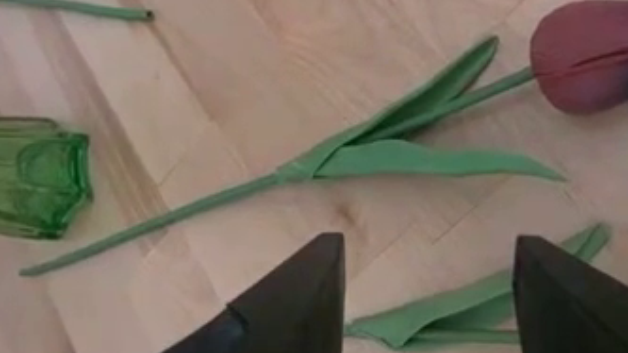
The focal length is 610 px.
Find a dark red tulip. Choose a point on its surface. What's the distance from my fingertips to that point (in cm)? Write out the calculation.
Where the fingertips would meet: at (436, 254), depth ≈ 10.9 cm
Dark red tulip: at (611, 53), depth ≈ 17.1 cm
Ahead = object depth − fingertip depth = 17.1 − 10.9 = 6.2 cm
Right of the fingertips ≈ 5.6 cm
Down from the fingertips ≈ -4.6 cm
Straight-line distance = √(ahead² + right² + down²) = √(6.2² + 5.6² + (-4.6)²) = 9.5 cm
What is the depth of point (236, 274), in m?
0.266
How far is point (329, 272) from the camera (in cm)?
8.5
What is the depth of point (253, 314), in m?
0.071
